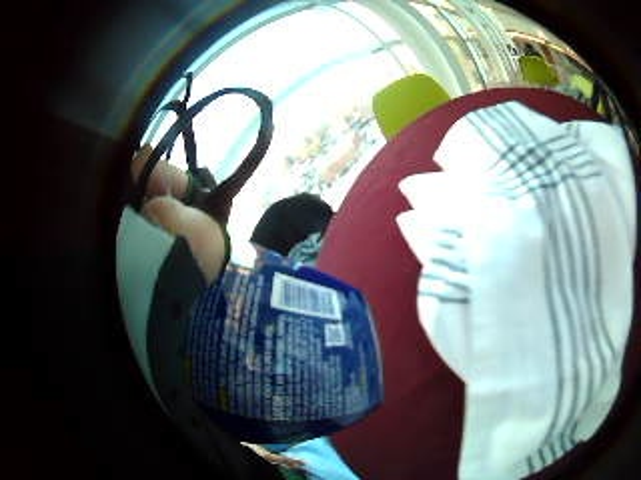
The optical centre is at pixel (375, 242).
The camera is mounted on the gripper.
the surface at (403,119) depth (from camera): 56.4 centimeters
